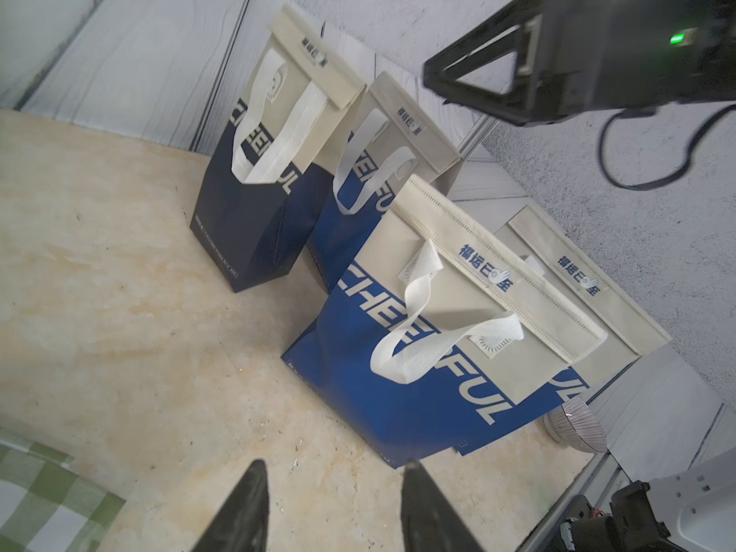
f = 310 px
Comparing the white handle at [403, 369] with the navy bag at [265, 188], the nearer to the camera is the white handle.
